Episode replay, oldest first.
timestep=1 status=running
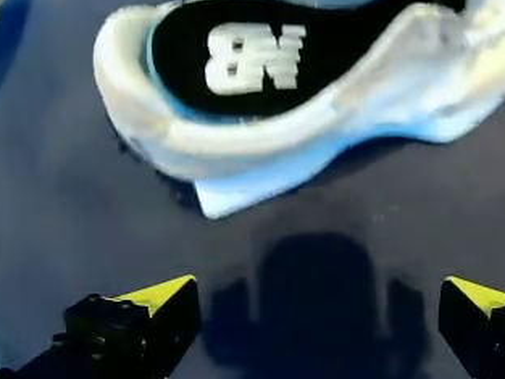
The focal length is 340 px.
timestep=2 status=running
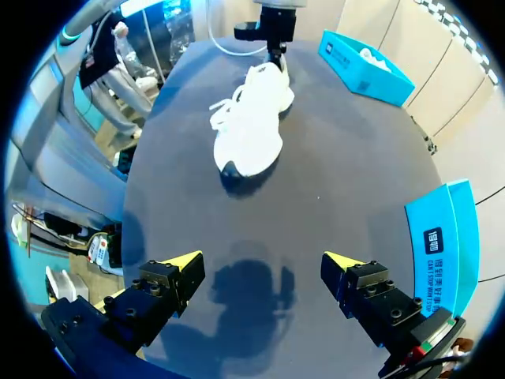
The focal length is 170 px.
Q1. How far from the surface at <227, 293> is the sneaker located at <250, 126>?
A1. About 25.9 cm.

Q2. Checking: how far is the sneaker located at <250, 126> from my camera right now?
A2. It's 22.2 cm away.

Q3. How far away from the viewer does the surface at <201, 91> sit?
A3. I'd say 38.4 cm.

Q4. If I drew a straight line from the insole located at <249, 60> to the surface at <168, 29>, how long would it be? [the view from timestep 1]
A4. Somewhere around 3.5 cm.

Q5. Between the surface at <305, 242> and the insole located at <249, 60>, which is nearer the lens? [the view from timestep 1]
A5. The insole located at <249, 60>, I think.

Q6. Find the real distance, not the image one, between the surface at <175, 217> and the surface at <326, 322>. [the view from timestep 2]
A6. Around 33.3 cm, point to point.

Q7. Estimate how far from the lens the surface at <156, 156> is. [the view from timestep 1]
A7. The depth is 13.5 cm.

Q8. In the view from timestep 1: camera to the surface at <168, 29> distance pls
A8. Around 11.4 cm.

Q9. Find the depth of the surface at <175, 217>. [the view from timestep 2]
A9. Estimated at 26.6 cm.

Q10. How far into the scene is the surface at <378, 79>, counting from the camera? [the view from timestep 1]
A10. Approximately 11.3 cm.

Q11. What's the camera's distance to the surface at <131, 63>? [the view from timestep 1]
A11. Around 10.6 cm.

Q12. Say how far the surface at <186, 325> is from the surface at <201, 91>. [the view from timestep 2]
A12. My estimate is 55.3 cm.

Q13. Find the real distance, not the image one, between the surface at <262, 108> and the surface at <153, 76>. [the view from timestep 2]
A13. Close to 243.1 cm.

